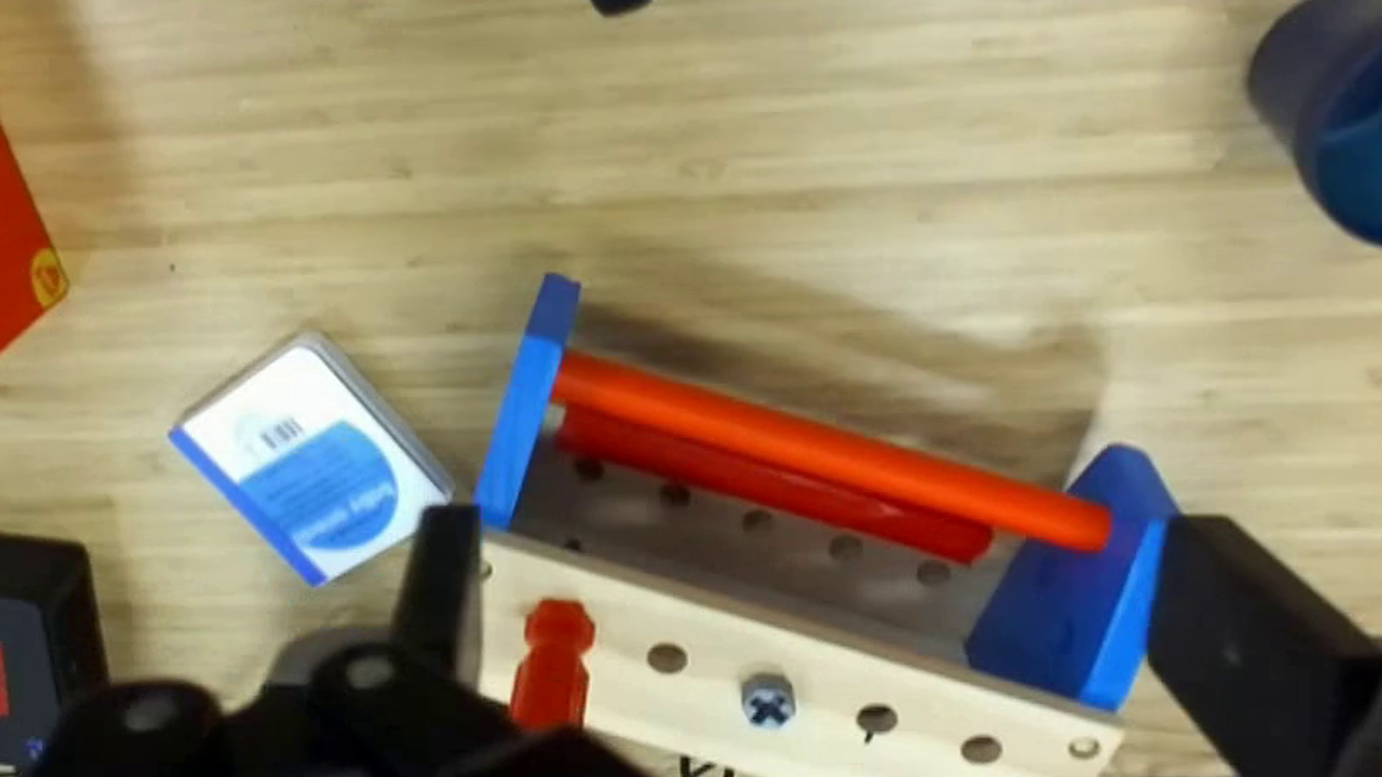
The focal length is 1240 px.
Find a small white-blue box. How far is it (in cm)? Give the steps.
Position in the image: (300, 445)
Endpoints: (238, 376), (388, 547)
Size in the image = sqrt((388 - 238)**2 + (547 - 376)**2) = 227 px
Actual size ~ 10.1 cm
Depth = focal length * actual size / size in the image = 1240 * 10.1 / 227 = 55.2 cm
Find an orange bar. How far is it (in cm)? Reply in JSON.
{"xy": [799, 445], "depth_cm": 46.0}
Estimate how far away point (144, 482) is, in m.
0.579
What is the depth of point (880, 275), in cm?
49.4
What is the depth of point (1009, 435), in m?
0.522
